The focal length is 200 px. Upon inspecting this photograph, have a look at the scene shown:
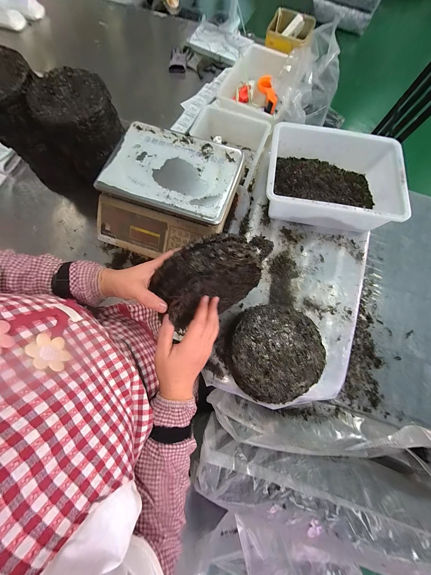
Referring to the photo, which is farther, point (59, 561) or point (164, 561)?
point (164, 561)

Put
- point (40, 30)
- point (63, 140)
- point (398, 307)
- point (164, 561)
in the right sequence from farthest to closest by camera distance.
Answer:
point (40, 30) > point (398, 307) > point (63, 140) > point (164, 561)

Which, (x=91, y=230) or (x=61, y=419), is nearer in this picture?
(x=61, y=419)

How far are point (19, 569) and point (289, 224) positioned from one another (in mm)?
708

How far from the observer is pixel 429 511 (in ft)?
1.568

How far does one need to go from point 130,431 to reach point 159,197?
458mm

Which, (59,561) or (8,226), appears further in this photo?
(8,226)

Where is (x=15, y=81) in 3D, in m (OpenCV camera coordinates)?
(-0.537, -0.553, 0.538)

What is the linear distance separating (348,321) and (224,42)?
144.5cm

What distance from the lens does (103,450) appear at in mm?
193

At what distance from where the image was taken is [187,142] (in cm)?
52.7

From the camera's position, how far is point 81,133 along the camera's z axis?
0.547 metres

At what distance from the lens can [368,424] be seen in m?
0.554

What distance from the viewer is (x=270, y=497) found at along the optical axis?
1.506ft

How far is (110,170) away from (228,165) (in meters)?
0.296

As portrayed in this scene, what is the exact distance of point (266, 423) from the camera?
21.70 inches

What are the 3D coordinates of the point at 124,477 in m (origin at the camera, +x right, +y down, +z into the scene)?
(-0.092, 0.193, 0.203)

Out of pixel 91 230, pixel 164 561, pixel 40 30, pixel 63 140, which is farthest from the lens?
pixel 40 30

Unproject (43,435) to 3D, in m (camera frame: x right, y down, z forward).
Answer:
(-0.139, 0.119, 0.161)

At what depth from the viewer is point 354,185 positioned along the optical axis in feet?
2.081

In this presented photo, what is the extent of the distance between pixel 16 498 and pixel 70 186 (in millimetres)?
913

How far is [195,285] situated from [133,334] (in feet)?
0.673

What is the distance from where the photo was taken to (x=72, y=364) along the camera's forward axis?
21.2cm
